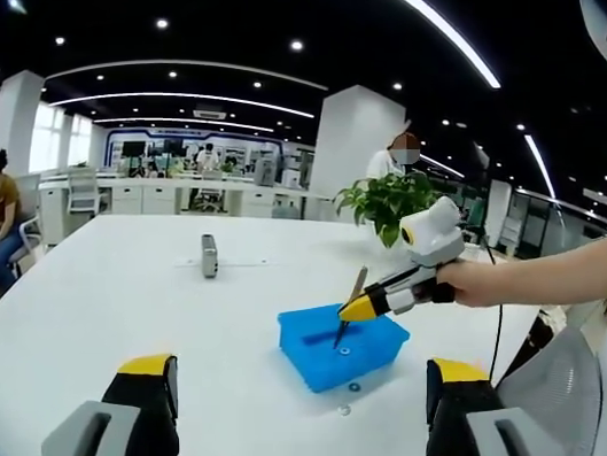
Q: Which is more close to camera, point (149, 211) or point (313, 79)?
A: point (149, 211)
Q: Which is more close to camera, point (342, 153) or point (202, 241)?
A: point (202, 241)
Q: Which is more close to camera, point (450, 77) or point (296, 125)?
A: point (450, 77)
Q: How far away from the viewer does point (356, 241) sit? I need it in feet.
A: 3.3
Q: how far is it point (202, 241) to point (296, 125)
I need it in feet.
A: 17.1
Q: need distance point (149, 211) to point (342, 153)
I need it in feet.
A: 8.0
